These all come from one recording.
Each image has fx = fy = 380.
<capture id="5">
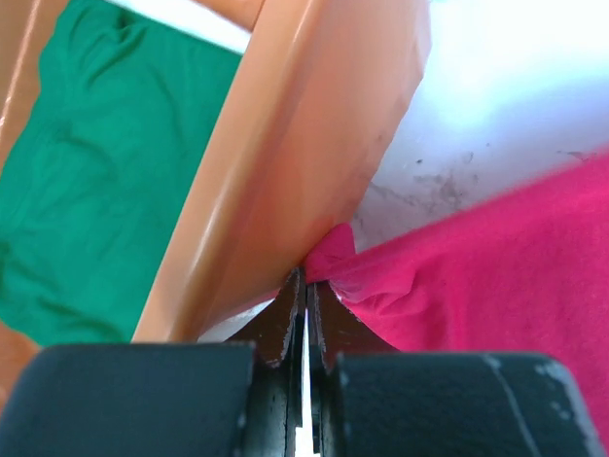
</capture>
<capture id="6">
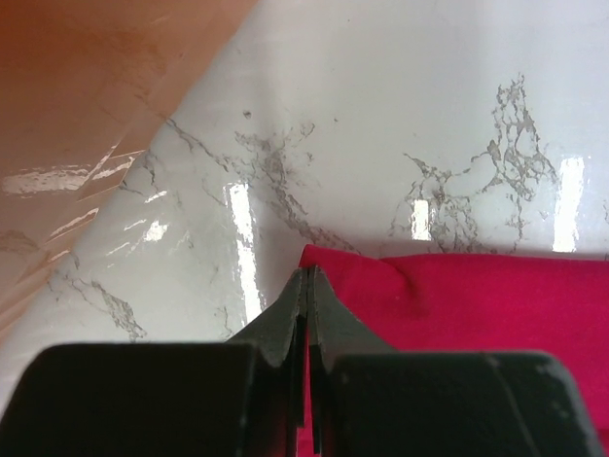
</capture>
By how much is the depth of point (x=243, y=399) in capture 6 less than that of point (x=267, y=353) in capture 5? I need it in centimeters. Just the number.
4.1
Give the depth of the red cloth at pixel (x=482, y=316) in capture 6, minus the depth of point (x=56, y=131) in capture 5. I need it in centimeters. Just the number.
-7.1
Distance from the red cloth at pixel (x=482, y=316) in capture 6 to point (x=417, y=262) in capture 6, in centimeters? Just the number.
4.2
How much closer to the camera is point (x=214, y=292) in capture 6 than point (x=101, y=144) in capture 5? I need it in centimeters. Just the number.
6.2
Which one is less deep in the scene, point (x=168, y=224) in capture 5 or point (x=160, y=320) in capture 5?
point (x=160, y=320) in capture 5
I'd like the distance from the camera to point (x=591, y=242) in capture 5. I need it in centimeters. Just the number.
17.5
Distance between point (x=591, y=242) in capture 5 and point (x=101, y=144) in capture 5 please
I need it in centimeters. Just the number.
27.6
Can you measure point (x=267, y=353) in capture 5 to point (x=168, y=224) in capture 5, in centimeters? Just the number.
15.0
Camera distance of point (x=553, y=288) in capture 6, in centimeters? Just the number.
17.1
